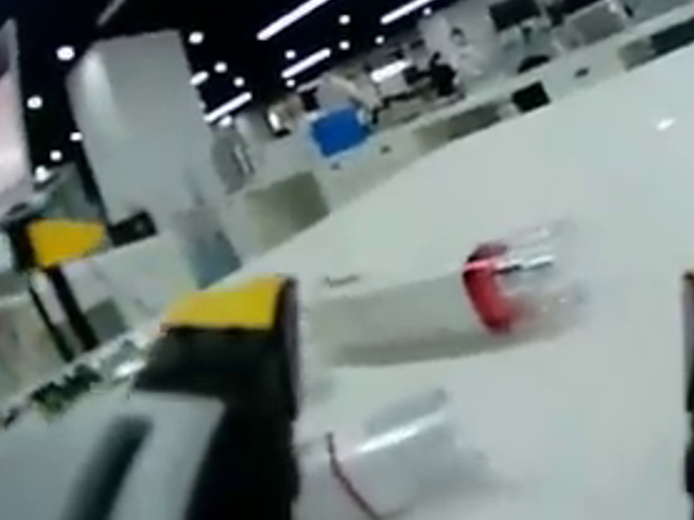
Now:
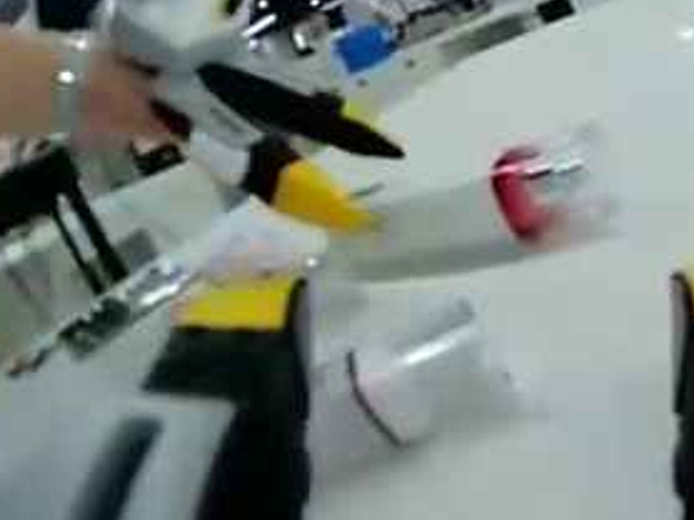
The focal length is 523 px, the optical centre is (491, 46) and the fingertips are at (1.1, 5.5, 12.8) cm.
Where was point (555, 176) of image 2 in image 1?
[525, 271]
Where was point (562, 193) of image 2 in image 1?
[533, 287]
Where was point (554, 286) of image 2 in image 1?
[527, 373]
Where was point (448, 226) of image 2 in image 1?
[420, 317]
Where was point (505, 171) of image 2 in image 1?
[476, 266]
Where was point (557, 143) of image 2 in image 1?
[530, 238]
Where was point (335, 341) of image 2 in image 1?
[315, 416]
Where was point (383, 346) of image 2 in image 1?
[360, 425]
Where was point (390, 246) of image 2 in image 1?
[365, 334]
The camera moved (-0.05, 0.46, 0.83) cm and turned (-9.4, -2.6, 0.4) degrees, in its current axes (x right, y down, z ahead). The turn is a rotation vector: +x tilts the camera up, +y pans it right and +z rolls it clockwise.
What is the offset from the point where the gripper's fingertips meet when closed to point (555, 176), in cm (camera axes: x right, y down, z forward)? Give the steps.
Same point in image 1: (525, 271)
Lens distortion: too large to triangulate
Depth: about 21.6 cm
Right of the camera = (x - centre x) * depth / focal length = (555 - 491) * 21.6 / 523 = 2.6 cm
Down from the camera = (y - centre y) * depth / focal length = (176 - 46) * 21.6 / 523 = 5.4 cm
From the fingertips = (right, down, depth) - fingertips = (2.6, 5.4, 21.6) - (1.1, 5.5, 12.8) = (1.5, -0.1, 8.8) cm
Between the fingers? no
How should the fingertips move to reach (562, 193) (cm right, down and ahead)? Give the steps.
Same point in image 1: (533, 287)
Lens distortion: too large to triangulate
Depth: about 21.5 cm
Right of the camera: about 3.0 cm
Down from the camera: about 6.3 cm
From the fingertips = (right, down, depth) - fingertips = (3.0, 6.3, 21.5) - (1.1, 5.5, 12.8) = (1.9, 0.8, 8.7) cm
Between the fingers? no
